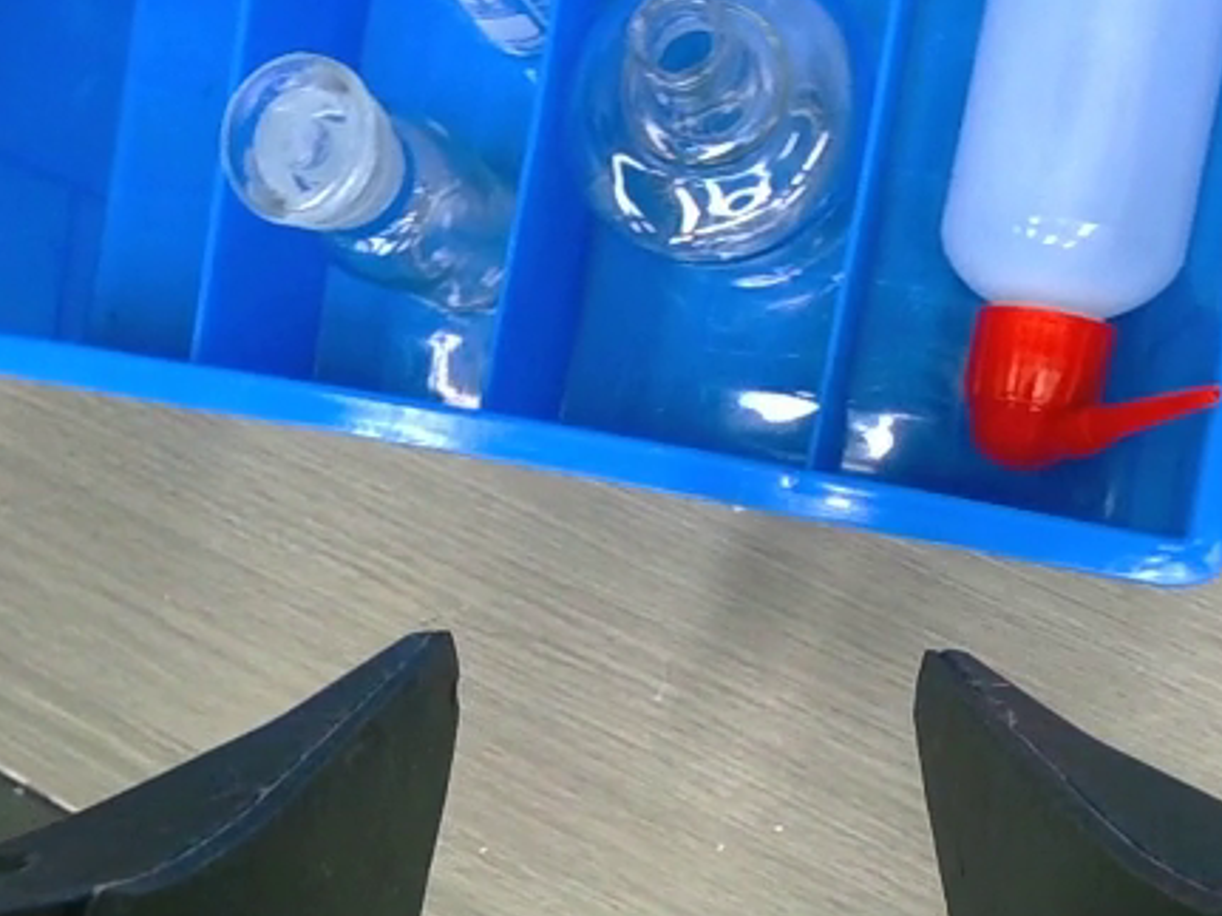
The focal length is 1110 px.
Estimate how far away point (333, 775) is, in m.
0.101
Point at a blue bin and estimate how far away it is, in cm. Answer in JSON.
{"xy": [63, 15], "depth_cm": 32.7}
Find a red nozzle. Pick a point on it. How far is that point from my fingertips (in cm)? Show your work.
Where the fingertips would meet: at (680, 672), depth ≈ 14.9 cm
Red nozzle: at (1033, 384), depth ≈ 26.7 cm
Forward = object depth - fingertip depth = 26.7 - 14.9 = 11.8 cm
Right of the fingertips ≈ 8.3 cm
Down from the fingertips ≈ -5.5 cm
Distance = √(forward² + right² + down²) = √(11.8² + 8.3² + (-5.5)²) = 15.4 cm
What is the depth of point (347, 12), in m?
0.329
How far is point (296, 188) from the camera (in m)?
0.247
